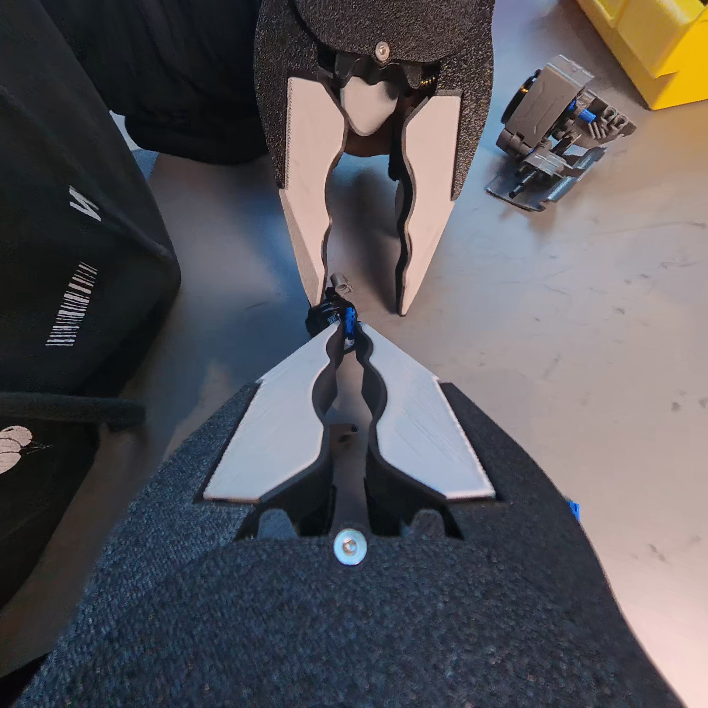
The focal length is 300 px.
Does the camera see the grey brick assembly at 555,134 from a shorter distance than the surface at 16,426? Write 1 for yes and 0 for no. 0
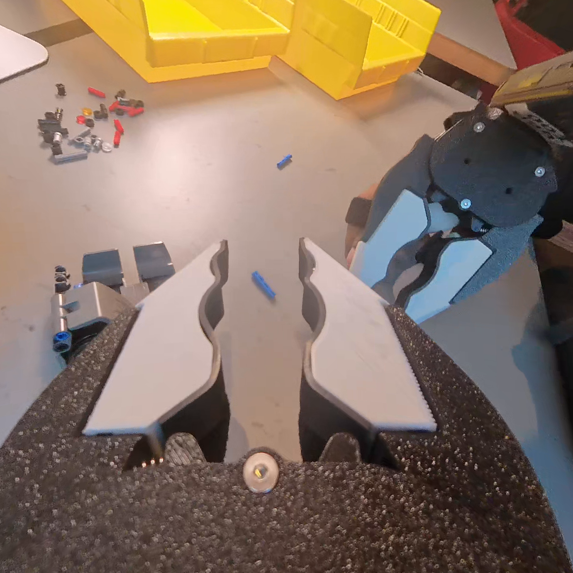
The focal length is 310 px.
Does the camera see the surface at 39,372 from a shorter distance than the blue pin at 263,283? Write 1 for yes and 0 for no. 1
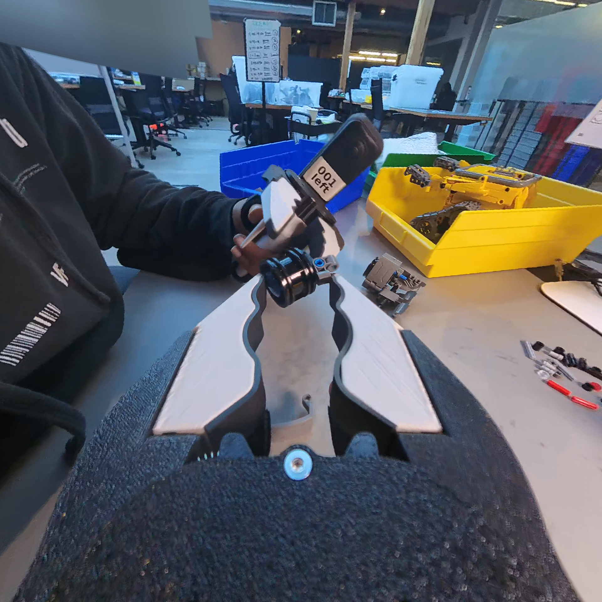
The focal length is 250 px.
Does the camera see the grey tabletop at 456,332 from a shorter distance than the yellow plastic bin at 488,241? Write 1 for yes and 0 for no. 1
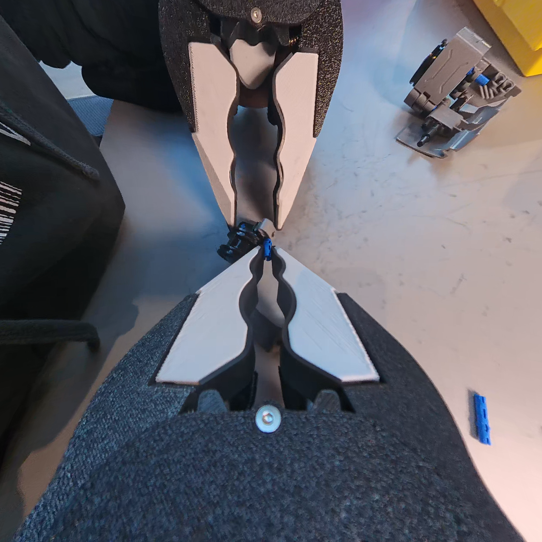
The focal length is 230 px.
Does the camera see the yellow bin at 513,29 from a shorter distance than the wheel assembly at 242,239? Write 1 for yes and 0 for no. 0
